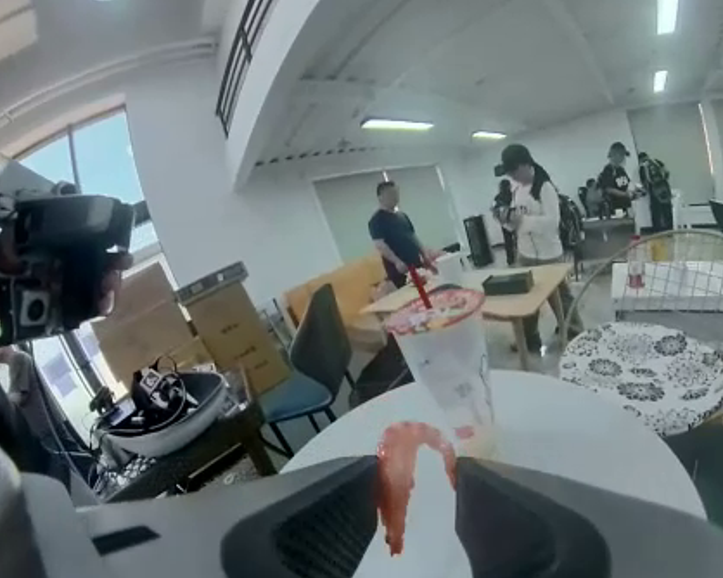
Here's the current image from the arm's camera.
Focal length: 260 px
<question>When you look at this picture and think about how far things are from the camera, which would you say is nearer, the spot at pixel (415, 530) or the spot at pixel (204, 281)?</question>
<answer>spot at pixel (415, 530)</answer>
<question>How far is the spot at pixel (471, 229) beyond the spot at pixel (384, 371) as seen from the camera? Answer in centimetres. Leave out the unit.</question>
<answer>399.0</answer>
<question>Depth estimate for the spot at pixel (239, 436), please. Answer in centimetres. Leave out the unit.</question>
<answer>59.6</answer>
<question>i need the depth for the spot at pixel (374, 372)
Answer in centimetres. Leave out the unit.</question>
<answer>97.2</answer>
